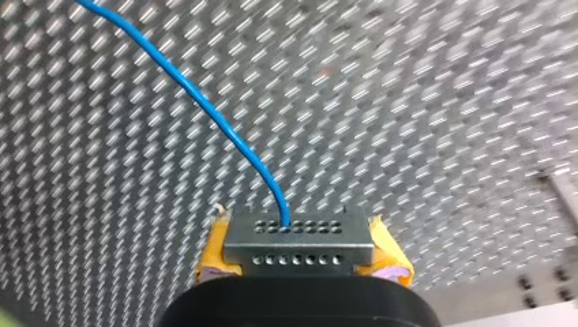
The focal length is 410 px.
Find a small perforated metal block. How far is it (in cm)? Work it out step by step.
Pixel: (319, 247)
Opposite edges: (225, 241), (371, 241)
Size in the image = 371 - 225 = 146 px
Physical size ≈ 3.9 cm
Depth = focal length * physical size / size in the image = 410 * 3.9 / 146 = 11.0 cm
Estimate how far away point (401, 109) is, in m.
0.275
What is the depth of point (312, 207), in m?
0.335
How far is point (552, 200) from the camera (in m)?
0.312
